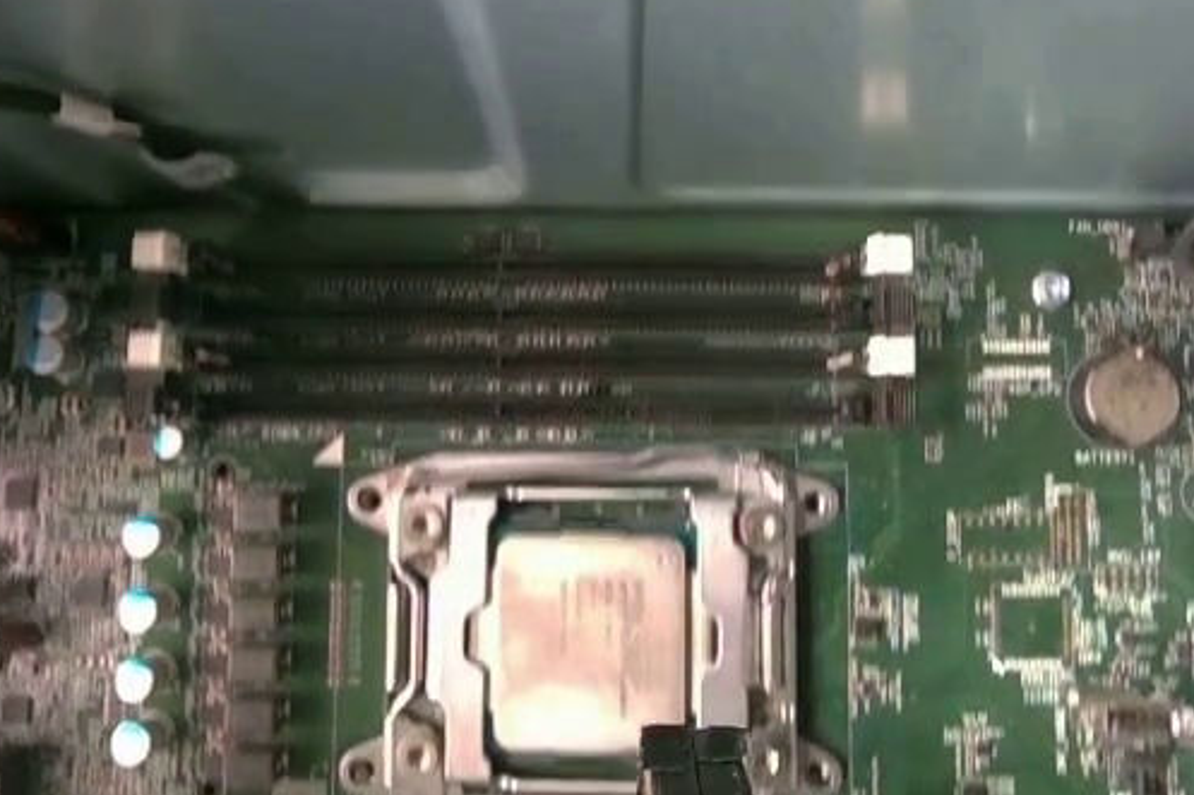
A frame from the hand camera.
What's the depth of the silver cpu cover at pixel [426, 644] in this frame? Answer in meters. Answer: 0.194 m.
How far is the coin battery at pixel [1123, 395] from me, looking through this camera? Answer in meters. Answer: 0.198 m.
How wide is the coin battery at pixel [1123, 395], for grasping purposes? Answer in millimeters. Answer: 23 mm.
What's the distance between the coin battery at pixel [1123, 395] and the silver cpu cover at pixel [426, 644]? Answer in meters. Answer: 0.153 m.
